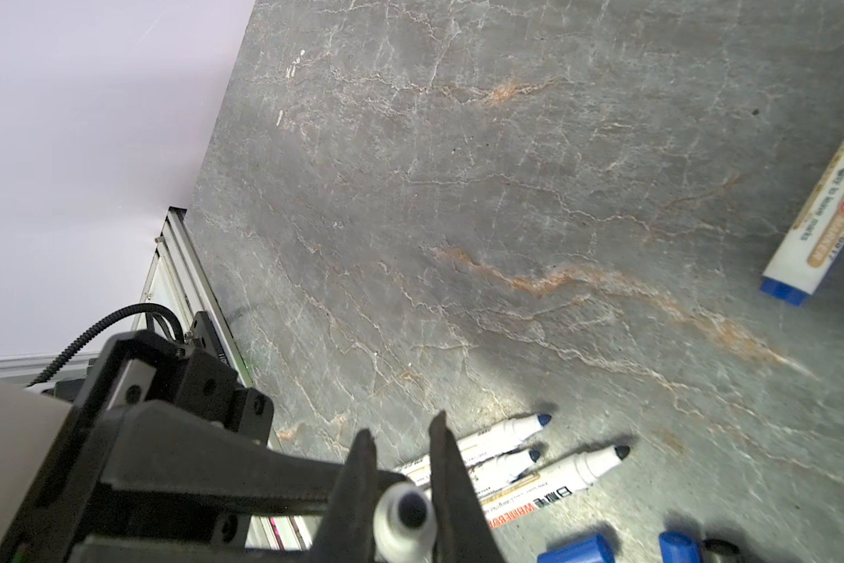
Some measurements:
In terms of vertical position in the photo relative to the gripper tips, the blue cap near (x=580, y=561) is further down.
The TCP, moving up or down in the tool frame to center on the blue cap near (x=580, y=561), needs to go 11.5 cm down.
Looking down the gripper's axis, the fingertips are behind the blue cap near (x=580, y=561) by 2.9 cm.
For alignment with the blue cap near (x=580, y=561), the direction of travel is right.
